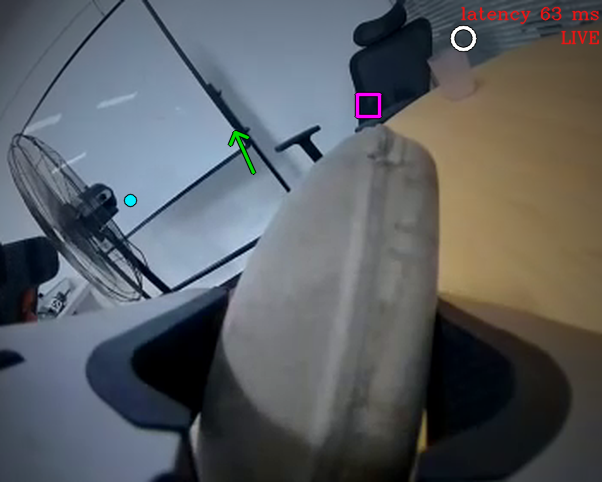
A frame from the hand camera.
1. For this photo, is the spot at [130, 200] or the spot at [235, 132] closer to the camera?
spot at [235, 132]
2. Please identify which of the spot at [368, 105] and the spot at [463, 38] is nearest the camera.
spot at [463, 38]
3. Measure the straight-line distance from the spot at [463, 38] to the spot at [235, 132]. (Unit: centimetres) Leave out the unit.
103.3
